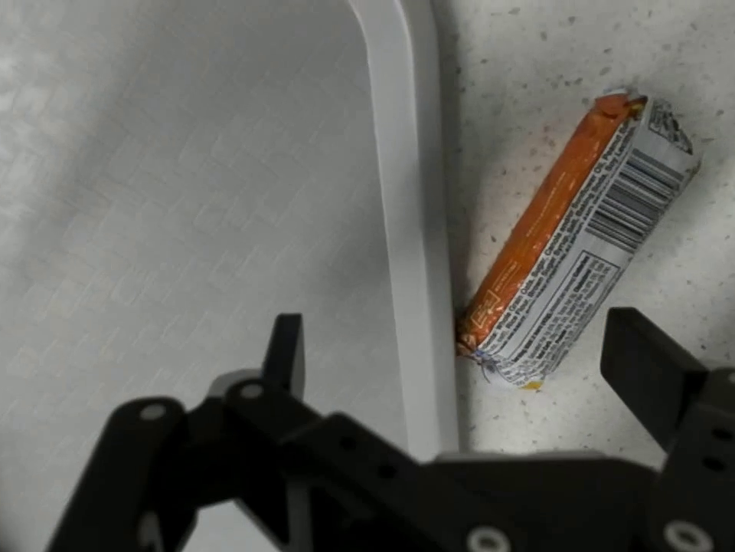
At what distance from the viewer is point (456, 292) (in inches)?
9.16

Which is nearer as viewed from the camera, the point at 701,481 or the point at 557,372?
the point at 701,481

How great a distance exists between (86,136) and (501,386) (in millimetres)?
196

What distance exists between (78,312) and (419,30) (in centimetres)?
15.8

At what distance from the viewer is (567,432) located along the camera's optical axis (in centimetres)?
27.3

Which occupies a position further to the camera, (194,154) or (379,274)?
(379,274)

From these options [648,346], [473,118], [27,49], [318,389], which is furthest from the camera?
[318,389]

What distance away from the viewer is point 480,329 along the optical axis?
21.6 centimetres

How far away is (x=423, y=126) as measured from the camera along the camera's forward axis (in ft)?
0.61

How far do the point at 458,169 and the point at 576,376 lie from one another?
116 mm

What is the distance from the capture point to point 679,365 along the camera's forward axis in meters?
0.12

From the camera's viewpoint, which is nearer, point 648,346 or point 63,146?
point 648,346

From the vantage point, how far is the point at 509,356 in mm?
219

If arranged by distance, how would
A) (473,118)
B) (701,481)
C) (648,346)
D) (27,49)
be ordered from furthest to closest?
(473,118) → (27,49) → (648,346) → (701,481)

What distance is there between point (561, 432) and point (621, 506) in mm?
200

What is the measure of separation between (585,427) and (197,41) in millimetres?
238

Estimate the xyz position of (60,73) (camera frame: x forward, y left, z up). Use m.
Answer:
(0.175, 0.099, 0.065)

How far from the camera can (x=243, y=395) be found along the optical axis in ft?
0.36

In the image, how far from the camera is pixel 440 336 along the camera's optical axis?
0.719 ft

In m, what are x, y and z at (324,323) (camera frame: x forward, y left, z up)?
(0.226, 0.018, -0.019)

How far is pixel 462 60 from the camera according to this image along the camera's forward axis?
0.645 ft

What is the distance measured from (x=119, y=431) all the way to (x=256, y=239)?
11.7 cm

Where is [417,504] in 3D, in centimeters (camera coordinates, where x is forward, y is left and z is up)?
(7.6, -0.7, -3.1)
